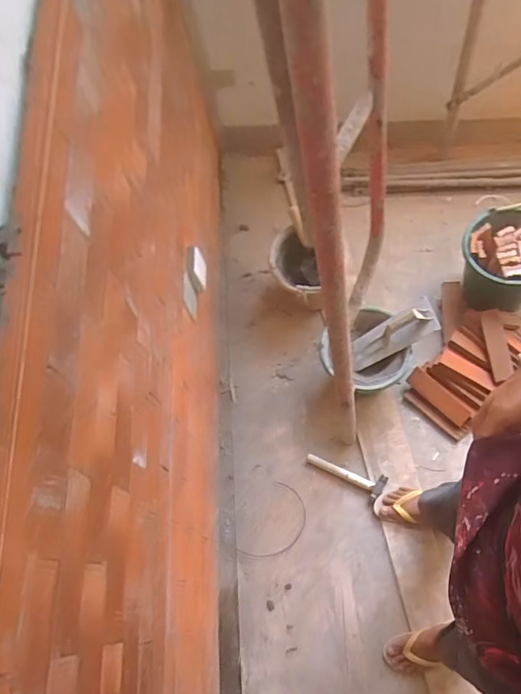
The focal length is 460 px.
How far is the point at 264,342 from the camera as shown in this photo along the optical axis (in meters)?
1.618

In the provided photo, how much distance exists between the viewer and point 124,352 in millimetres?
888

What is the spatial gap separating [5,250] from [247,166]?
4.667 feet

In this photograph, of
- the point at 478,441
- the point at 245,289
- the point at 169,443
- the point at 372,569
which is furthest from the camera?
the point at 245,289

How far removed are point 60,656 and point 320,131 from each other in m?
0.670

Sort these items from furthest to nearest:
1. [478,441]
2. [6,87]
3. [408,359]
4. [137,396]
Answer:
[408,359]
[137,396]
[6,87]
[478,441]

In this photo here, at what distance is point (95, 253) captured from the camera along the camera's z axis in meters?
0.827

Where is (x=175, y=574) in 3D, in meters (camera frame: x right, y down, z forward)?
(-0.180, 0.497, 0.951)

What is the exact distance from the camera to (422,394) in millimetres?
1430

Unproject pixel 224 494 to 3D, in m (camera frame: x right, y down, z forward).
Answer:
(-0.101, 0.462, 1.373)

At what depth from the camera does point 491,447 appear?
0.422 metres

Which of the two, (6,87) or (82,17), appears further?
(82,17)

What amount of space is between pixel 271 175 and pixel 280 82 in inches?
55.45

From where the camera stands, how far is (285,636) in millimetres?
1139

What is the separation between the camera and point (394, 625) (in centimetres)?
107.1

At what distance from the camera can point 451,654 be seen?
2.127 feet

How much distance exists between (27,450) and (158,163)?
881mm

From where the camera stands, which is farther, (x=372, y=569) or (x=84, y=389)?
(x=372, y=569)

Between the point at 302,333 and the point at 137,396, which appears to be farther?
the point at 302,333

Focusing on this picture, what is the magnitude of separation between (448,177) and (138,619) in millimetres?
1788

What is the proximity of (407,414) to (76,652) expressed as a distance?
1.124 meters

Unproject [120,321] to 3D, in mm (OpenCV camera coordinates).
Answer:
(-225, -20, 899)

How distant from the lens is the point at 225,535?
1308mm
